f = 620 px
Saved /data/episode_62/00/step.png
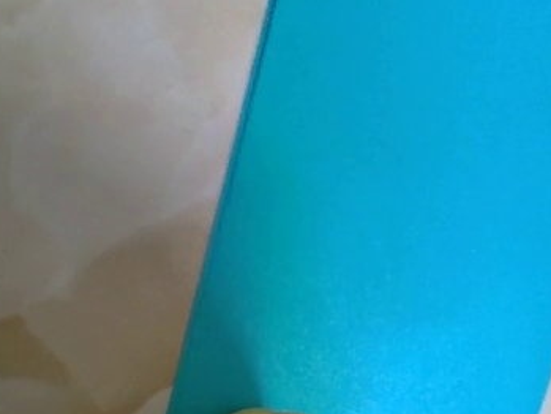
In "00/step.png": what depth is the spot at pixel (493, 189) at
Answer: 119 mm.
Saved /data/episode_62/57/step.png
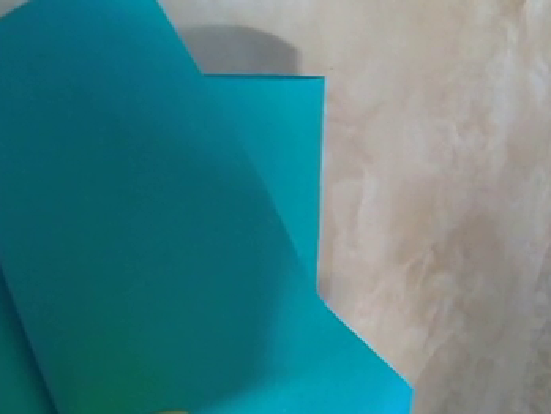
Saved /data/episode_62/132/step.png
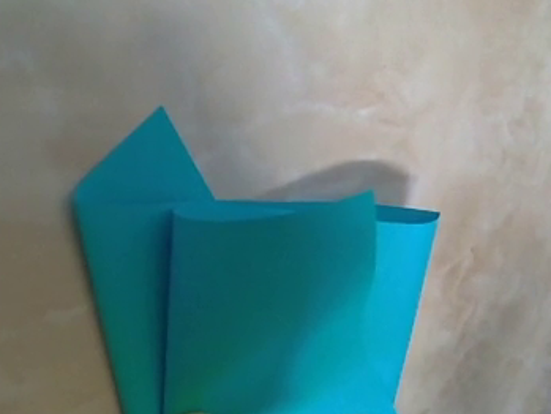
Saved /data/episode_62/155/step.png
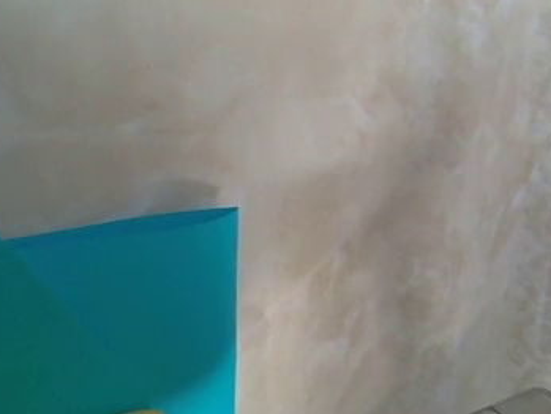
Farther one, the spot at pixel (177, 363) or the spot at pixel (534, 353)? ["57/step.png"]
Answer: The spot at pixel (534, 353) is the more distant one.
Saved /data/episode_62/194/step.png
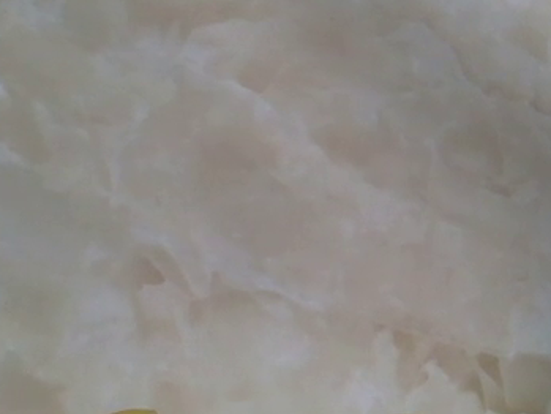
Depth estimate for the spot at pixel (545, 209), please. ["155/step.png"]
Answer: 274 mm or so.
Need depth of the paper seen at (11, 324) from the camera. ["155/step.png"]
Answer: Close to 74 mm.
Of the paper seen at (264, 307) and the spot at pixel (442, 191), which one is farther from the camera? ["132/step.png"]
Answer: Probably the spot at pixel (442, 191).
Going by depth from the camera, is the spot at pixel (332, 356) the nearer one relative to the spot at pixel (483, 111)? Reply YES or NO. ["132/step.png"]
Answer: YES
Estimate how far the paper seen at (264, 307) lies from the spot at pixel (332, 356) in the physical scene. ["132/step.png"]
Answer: They're about 19 mm apart.
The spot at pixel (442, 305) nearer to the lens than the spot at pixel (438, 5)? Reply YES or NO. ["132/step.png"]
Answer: NO
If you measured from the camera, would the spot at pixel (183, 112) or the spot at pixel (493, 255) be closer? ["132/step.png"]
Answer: That's the spot at pixel (183, 112).
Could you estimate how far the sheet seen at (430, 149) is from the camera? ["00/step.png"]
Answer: Approximately 106 mm.
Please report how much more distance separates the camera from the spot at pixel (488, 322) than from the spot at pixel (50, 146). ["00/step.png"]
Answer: by 60 mm
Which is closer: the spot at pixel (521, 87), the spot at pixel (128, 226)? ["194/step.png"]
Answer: I'd say the spot at pixel (128, 226).
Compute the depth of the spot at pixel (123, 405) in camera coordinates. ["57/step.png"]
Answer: Estimated at 86 mm.
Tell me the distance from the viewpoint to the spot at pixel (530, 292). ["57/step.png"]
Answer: 241 mm, roughly.
